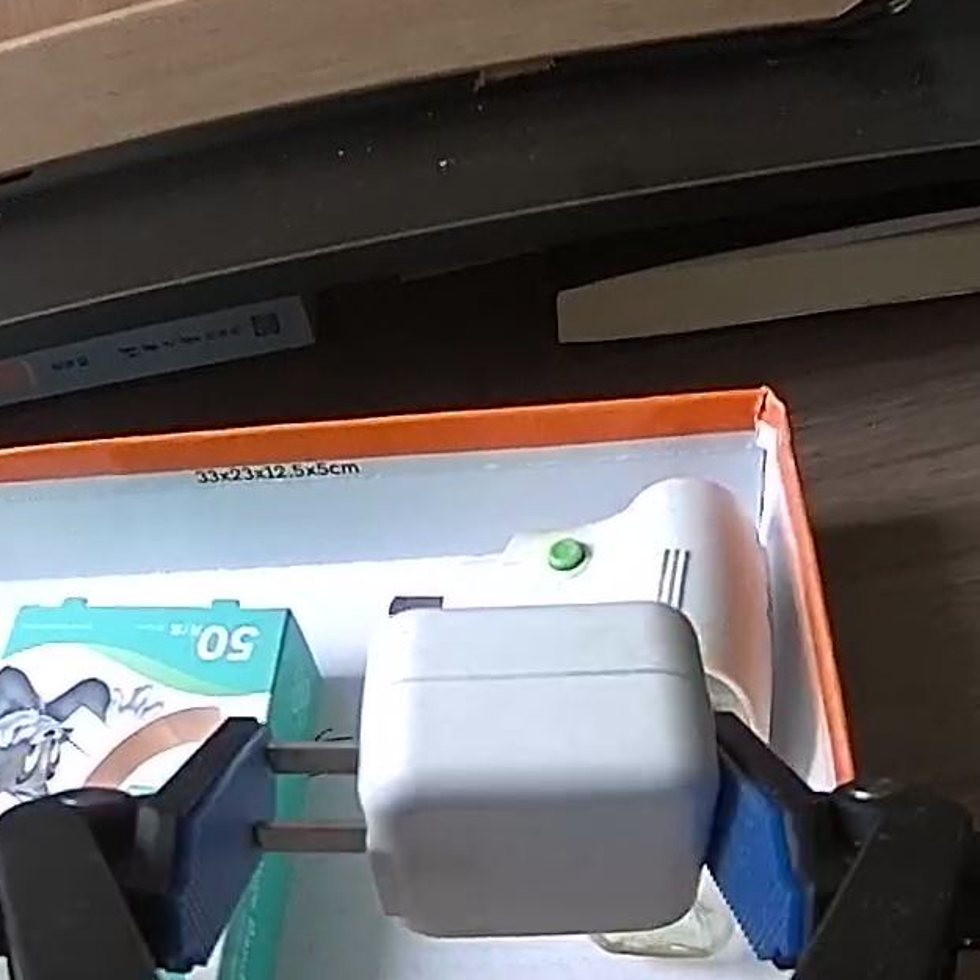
<question>With sorted(objs, key=lambda o: -o.x), would the box @ (330, 526) appear before or after a detection at the image's centre column?</question>
<answer>after</answer>
<question>Which side of centre, right or left, is the only one the part of the box @ (330, 526) is present in?</question>
<answer>left</answer>
